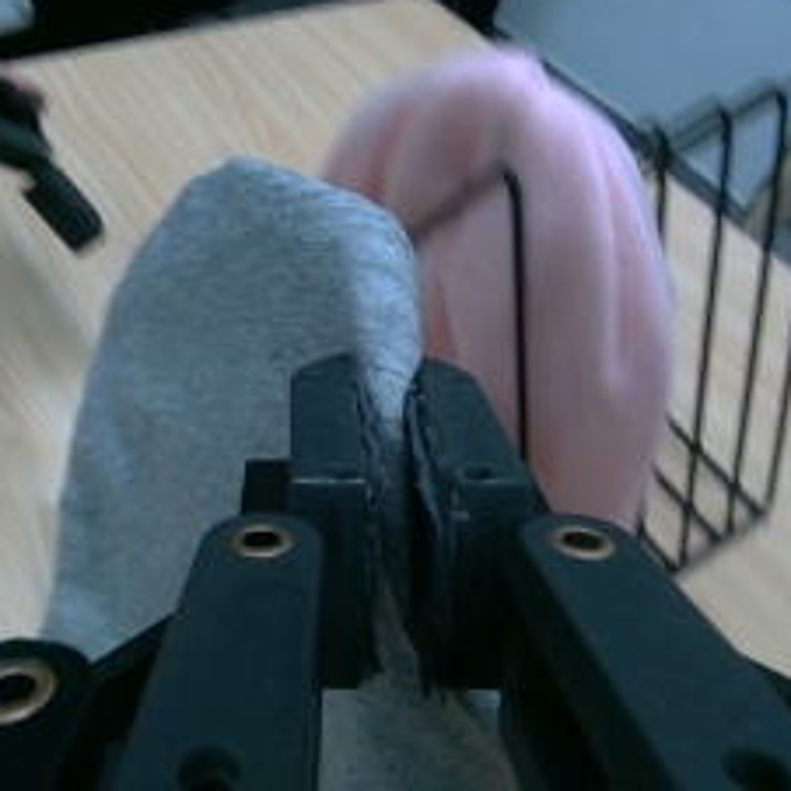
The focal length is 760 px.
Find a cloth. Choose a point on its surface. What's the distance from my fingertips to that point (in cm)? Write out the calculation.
Where the fingertips would meet: at (373, 428), depth ~ 11.2 cm
Cloth: at (470, 117), depth ~ 21.1 cm
Forward = object depth - fingertip depth = 21.1 - 11.2 = 9.9 cm
Right of the fingertips ~ 3.5 cm
Down from the fingertips ~ -8.0 cm
Straight-line distance = sqrt(forward**2 + right**2 + down**2) = sqrt(9.9**2 + 3.5**2 + (-8.0)**2) = 13.2 cm
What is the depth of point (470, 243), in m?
0.23
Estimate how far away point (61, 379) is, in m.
0.37
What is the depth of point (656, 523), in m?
0.35
